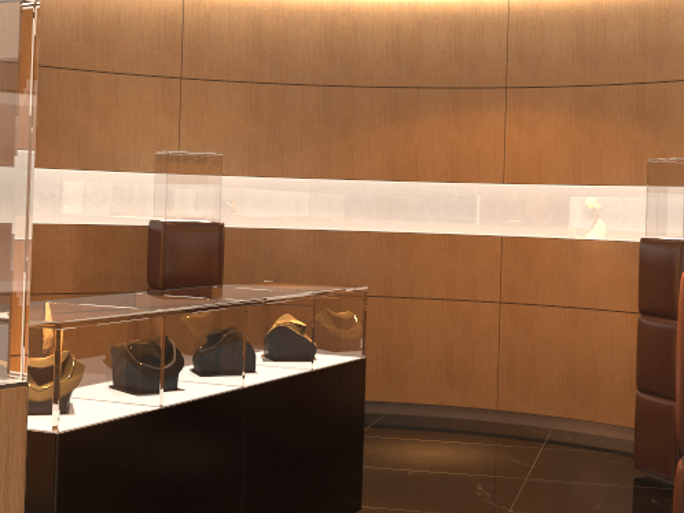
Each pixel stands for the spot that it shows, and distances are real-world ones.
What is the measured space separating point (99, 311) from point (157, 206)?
440 centimetres

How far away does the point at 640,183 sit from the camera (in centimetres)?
868

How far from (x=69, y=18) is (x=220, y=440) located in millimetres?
4927

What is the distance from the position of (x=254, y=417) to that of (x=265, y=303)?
1.64 ft

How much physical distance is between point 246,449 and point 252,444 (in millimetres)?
45

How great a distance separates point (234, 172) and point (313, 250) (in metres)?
0.88

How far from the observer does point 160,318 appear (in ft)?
15.5

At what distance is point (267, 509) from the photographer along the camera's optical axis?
5553 millimetres

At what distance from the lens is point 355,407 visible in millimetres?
6358

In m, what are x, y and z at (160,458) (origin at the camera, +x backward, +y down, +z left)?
(-4.76, 0.77, 0.69)

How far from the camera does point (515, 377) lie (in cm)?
936

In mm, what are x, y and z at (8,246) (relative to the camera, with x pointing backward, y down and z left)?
(-1277, -11, 341)

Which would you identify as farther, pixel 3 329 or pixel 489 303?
pixel 489 303

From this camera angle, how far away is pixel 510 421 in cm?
945

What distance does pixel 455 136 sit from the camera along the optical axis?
31.2 feet

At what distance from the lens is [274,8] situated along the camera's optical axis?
31.6 feet

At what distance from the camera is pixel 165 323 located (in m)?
4.76

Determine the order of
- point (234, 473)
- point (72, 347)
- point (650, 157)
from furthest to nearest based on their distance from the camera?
1. point (650, 157)
2. point (234, 473)
3. point (72, 347)

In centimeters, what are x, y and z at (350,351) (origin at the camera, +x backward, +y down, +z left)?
(-630, 48, -5)

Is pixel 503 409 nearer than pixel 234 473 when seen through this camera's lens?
No

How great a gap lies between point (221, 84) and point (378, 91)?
48.6 inches

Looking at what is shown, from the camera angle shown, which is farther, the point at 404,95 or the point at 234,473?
the point at 404,95

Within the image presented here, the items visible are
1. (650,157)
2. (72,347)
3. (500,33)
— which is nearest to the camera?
(72,347)
